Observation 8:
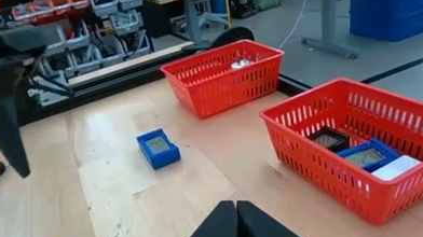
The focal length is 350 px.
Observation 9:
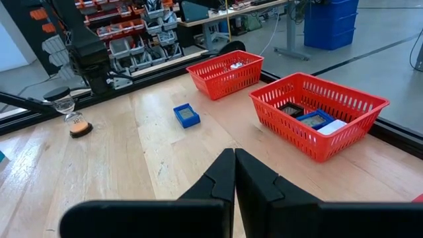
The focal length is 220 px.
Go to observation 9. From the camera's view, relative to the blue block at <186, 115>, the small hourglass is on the left.
